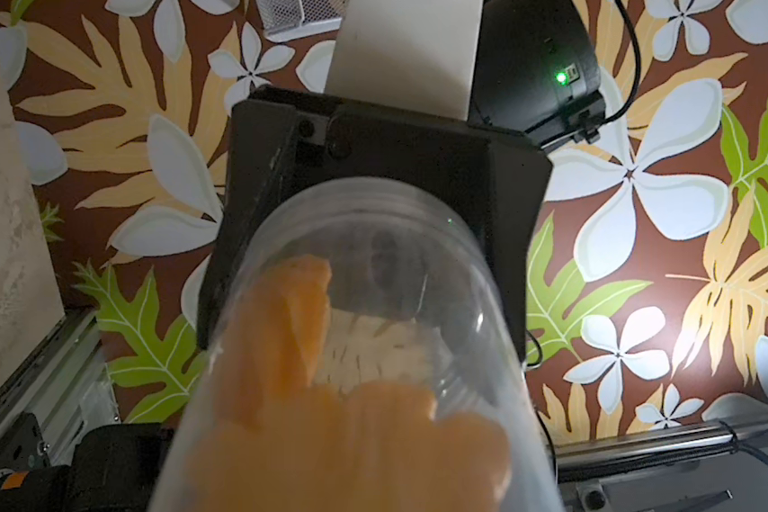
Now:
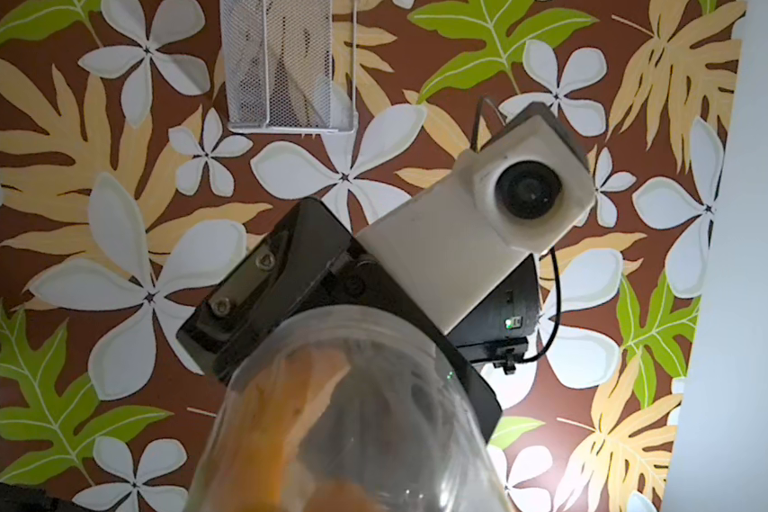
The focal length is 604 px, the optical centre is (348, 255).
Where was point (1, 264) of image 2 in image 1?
[81, 227]
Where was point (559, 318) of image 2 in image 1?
[654, 168]
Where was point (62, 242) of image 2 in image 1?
[131, 193]
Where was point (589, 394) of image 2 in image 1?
[699, 243]
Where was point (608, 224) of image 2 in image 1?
[700, 51]
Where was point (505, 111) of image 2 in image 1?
out of view
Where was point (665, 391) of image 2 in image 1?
out of view
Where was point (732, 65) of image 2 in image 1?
out of view
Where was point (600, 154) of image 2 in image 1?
out of view
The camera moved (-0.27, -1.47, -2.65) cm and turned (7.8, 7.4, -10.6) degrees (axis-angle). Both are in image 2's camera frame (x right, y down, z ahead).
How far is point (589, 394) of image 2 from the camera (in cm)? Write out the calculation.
Match in image 1: (699, 243)
Lens distortion: small, but non-square pixels can throw off triangulation
Depth ≈ 85.3 cm
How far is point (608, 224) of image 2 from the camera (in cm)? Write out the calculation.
Match in image 1: (700, 51)
Lens distortion: small, but non-square pixels can throw off triangulation
Depth ≈ 80.9 cm
